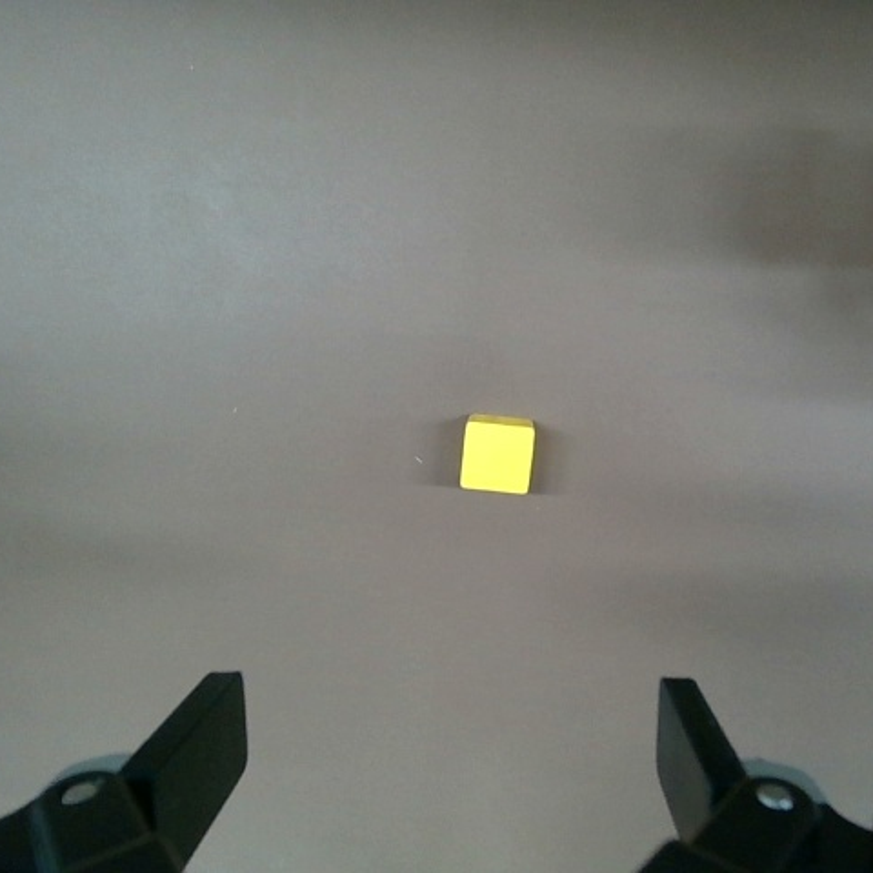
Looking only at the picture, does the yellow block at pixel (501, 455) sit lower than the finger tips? No.
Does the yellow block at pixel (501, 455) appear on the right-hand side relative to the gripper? yes
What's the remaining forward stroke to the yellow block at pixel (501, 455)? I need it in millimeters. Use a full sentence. The axial distance from the jaws to the yellow block at pixel (501, 455) is 354 mm.
